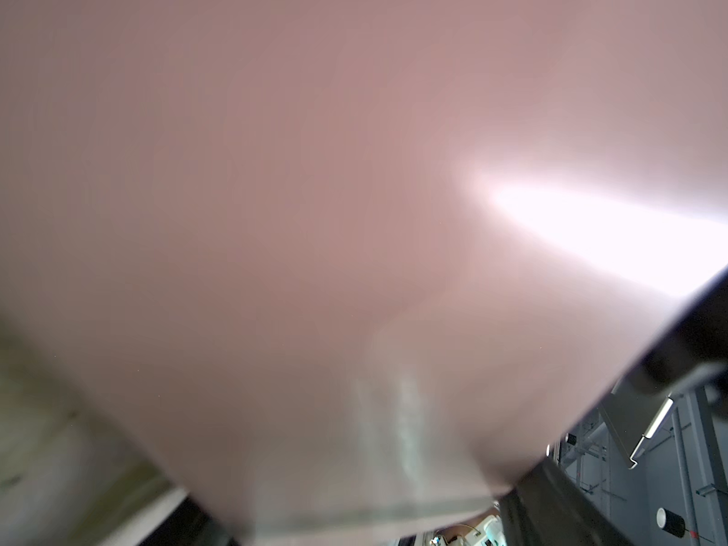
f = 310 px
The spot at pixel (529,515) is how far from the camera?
0.077 m from the camera.
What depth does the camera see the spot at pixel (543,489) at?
About 0.074 m.
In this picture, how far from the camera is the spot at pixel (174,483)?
Estimated at 0.073 m.
